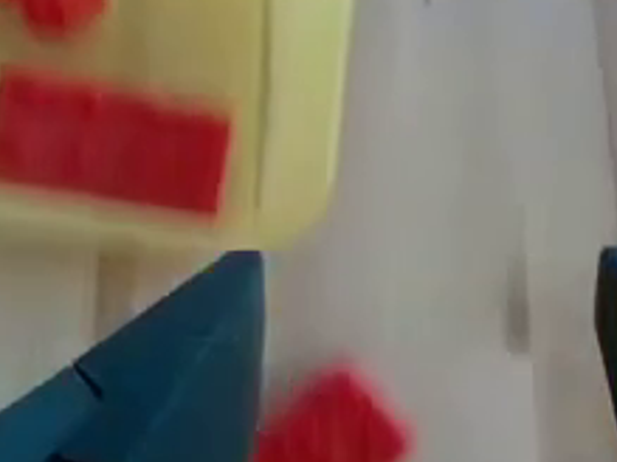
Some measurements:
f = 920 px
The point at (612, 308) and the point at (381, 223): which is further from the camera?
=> The point at (381, 223), it's more distant.
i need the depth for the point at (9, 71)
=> Looks like 24.8 centimeters.
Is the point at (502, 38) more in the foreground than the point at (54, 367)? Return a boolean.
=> False
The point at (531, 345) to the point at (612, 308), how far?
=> About 18.2 centimeters.
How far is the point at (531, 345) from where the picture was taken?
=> About 28.5 centimeters.
